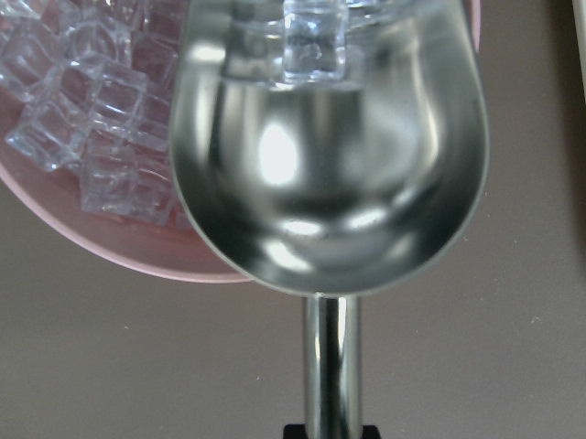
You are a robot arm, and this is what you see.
**Question:** Estimate the distance that separates the point at (x=541, y=50) and the point at (x=420, y=278). (Unit: inches) Return JSON.
**Answer:** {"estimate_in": 6.2}

**Question:** i need the depth for the point at (x=515, y=140)
(Unit: inches) Return JSON.
**Answer:** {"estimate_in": 10.0}

**Question:** Order the point at (x=394, y=126) and the point at (x=433, y=311) by distance to the camera: which is closest? Return JSON.
**Answer:** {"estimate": "point at (x=394, y=126)"}

